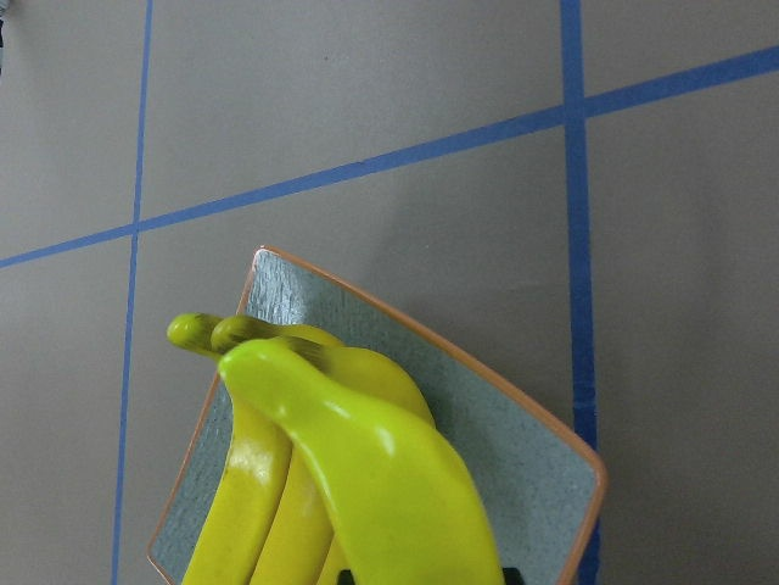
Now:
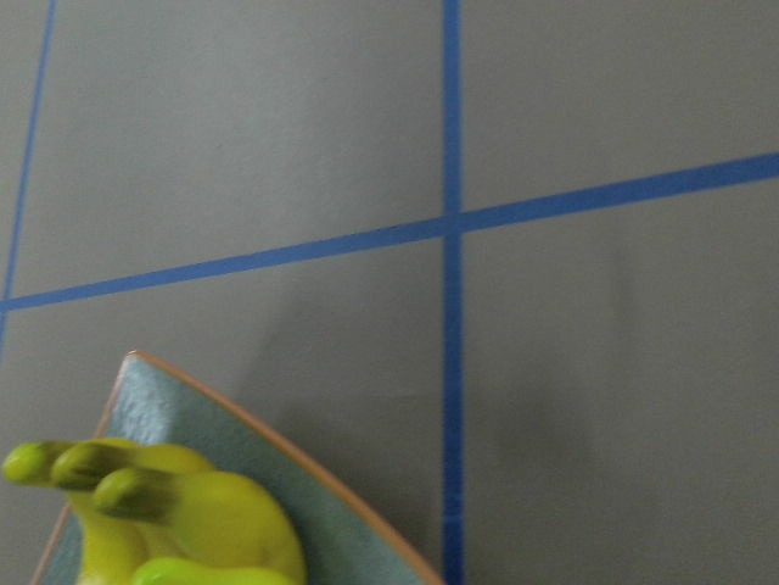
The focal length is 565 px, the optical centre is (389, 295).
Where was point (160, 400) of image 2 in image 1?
[289, 291]
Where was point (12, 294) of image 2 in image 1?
[141, 217]
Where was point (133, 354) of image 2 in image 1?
[262, 249]
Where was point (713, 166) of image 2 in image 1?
out of view
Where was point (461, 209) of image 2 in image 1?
[584, 94]
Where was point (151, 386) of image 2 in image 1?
[281, 278]
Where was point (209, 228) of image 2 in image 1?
[322, 140]
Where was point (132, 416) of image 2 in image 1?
[264, 307]
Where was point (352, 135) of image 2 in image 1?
[465, 29]
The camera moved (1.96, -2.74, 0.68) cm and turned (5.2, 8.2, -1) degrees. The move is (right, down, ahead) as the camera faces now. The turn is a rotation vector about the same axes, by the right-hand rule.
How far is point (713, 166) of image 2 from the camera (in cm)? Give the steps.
Same point in image 1: out of view, so can't triangulate
Estimated depth ≈ 23.0 cm
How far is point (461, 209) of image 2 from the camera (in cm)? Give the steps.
Same point in image 1: (584, 94)
Lens distortion: small
With the camera's turn undone = (584, 94) rotated by (-5.2, -8.2, 1) degrees = (496, 159)
Shift in y = 159 - 209 = -50 px
Pixels from centre = 159 - 295 = -136 px
Depth = (focal length × move down - pixels from centre × move ahead) / shift = (565 × (-2.74) - (-136) × 0.68) / (-50) = (-1548.1 - (-92.48)) / (-50) = -1455.62 / (-50) = 29.1 cm
